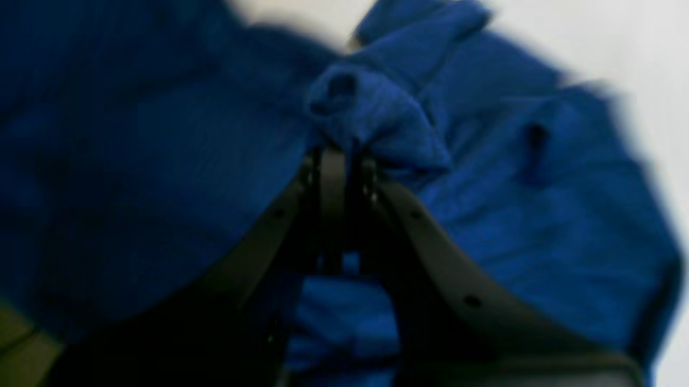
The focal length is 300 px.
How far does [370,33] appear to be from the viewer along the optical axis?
209 mm

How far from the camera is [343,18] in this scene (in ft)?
0.695

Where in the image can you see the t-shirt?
(372,107)
